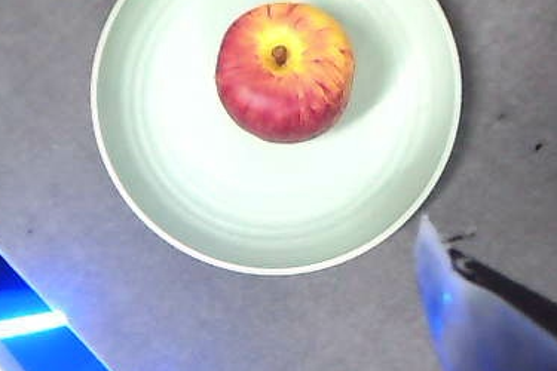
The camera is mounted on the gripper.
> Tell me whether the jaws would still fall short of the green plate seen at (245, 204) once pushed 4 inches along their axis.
Yes
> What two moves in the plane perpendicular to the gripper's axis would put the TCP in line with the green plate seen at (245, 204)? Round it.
Right: 1 inch, down: 4 inches
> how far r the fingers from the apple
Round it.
About 8 inches
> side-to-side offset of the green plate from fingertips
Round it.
1 inch right
